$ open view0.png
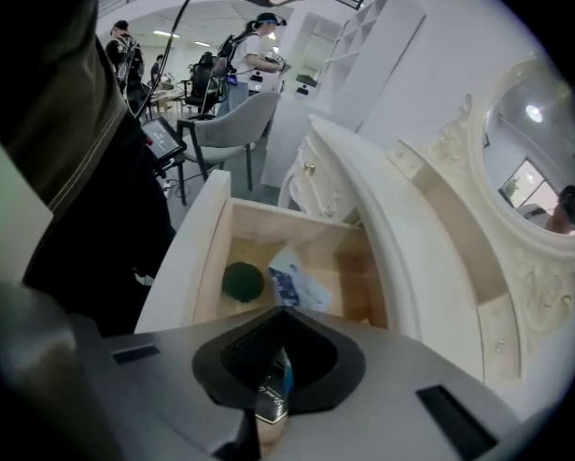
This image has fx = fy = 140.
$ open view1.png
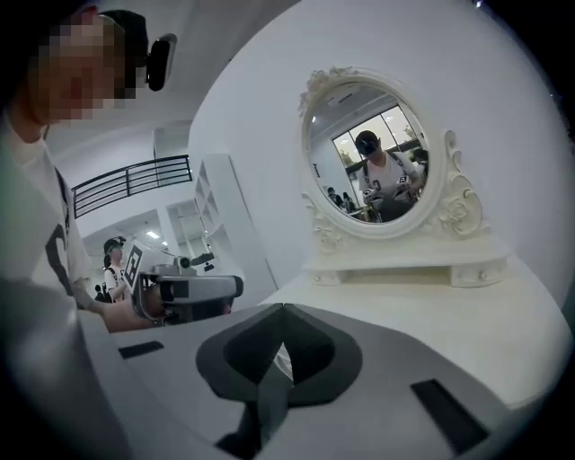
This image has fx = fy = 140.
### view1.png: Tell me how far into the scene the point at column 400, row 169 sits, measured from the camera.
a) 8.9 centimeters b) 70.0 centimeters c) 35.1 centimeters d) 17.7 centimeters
c

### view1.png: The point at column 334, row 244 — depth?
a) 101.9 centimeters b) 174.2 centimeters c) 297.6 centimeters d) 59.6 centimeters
d

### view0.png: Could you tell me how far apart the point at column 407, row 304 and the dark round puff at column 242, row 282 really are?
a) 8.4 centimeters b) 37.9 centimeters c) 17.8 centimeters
c

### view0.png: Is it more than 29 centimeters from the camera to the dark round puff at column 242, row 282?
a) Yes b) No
b

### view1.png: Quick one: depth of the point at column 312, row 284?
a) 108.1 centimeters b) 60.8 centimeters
b

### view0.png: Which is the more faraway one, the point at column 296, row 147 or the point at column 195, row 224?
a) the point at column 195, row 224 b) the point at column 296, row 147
b

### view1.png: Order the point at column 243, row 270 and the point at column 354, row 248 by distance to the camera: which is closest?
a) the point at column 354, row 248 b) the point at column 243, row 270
a

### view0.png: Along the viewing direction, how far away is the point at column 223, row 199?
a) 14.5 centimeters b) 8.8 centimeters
a

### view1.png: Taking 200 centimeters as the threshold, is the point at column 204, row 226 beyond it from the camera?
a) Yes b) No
b

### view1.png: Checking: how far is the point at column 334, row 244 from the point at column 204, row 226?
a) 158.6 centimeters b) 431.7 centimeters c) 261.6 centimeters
a

